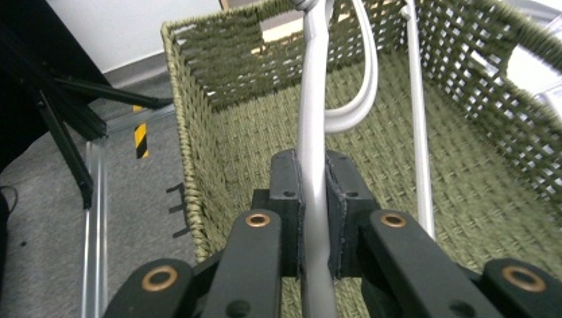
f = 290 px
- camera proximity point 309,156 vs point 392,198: point 309,156
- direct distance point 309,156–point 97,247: 111.2 cm
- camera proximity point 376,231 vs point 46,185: point 376,231
